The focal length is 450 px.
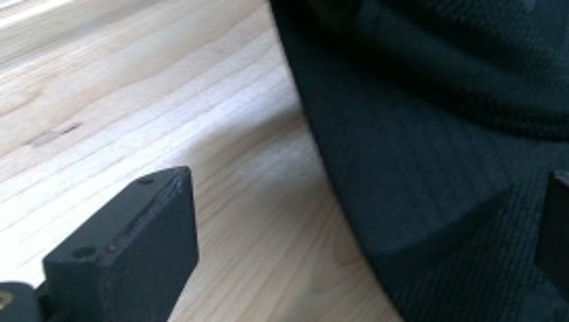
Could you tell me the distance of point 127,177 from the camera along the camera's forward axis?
17.3 cm

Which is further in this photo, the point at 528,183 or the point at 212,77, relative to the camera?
the point at 212,77

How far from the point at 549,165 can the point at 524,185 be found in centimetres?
1.1

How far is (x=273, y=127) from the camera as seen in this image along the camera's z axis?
0.659 feet

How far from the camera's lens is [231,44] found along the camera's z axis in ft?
0.73

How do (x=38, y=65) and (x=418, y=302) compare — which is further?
(x=38, y=65)

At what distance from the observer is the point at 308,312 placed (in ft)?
0.52

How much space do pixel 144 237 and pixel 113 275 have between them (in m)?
0.01

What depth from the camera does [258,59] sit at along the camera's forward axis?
8.73 inches

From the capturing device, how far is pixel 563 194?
0.09m

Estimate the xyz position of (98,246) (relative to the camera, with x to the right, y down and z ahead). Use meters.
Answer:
(-0.027, 0.012, 0.068)

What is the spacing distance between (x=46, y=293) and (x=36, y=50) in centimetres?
15.9

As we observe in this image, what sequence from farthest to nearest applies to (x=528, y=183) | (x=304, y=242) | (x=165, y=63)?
(x=165, y=63) → (x=304, y=242) → (x=528, y=183)

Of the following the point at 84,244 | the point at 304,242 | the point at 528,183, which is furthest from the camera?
the point at 304,242

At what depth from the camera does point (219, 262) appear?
16.3 cm

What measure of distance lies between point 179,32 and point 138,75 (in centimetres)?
3.4

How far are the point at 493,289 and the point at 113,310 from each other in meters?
0.13

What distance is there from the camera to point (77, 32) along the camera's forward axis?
0.675ft

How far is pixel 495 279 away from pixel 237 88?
0.437ft

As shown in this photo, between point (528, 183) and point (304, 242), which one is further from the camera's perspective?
point (304, 242)

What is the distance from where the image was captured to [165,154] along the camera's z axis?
0.18m

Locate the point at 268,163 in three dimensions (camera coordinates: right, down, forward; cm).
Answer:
(-0.6, 0.1, 19.1)

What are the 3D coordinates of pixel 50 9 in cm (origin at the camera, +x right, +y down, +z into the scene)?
(-10.2, -6.7, 20.8)
